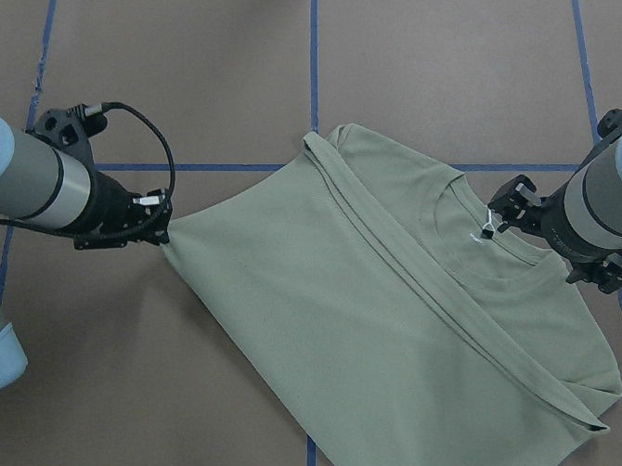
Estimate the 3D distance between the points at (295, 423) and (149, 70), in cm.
54.9
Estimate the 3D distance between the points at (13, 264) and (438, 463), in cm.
59.4
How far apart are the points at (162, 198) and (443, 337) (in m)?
0.379
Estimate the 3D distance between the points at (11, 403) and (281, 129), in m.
0.496
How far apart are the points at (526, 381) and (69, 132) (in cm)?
58.9
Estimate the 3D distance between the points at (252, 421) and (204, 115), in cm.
43.4
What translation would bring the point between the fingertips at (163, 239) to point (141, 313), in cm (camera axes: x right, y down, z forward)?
-3.3, 9.4, 1.8
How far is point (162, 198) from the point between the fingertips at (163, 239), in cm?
10.7
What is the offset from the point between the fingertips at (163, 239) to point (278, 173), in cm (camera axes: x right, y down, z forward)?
13.6, -9.0, 7.7
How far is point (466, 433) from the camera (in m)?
0.765
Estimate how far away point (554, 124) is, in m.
0.931
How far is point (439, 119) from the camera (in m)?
0.918
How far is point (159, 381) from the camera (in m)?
0.794
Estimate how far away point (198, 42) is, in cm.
97.6
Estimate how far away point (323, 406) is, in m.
0.780
